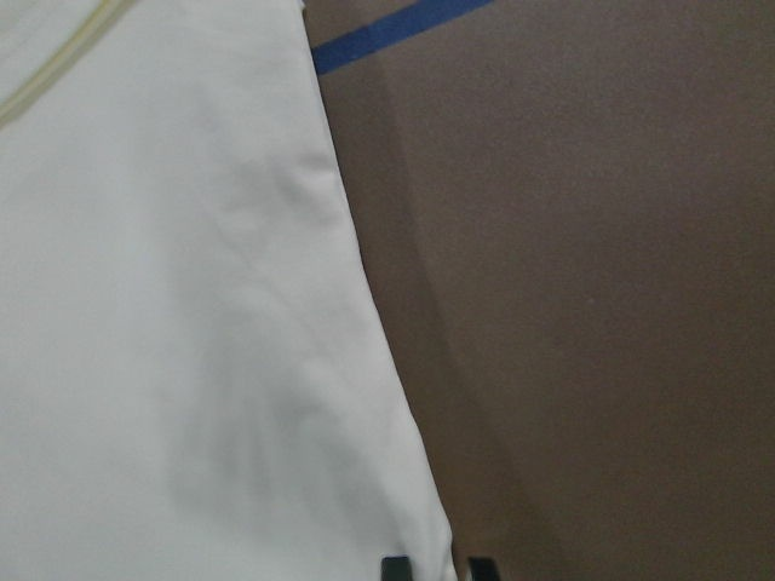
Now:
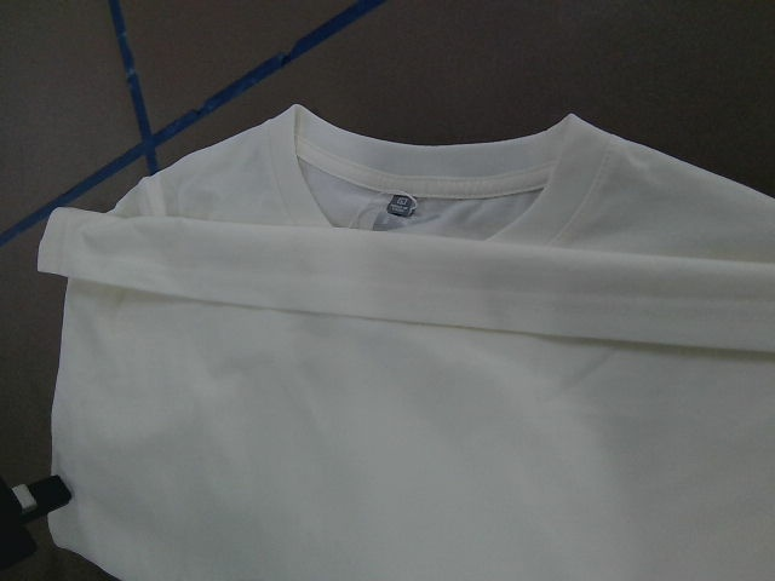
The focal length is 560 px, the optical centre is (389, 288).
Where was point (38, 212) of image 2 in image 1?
out of view
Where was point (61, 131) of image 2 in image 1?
out of view
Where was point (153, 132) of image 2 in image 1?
out of view
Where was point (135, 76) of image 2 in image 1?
out of view
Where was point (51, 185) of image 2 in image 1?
out of view
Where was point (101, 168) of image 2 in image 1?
out of view
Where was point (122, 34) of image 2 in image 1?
out of view
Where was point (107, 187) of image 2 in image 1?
out of view
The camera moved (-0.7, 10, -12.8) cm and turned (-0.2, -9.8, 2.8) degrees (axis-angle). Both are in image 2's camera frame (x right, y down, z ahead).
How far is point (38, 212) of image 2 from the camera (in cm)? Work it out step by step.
Same point in image 1: out of view, so can't triangulate
Depth by eye ≈ 46.1 cm
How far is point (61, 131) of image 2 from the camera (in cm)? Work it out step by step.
Same point in image 1: out of view, so can't triangulate
Depth by eye ≈ 45.2 cm
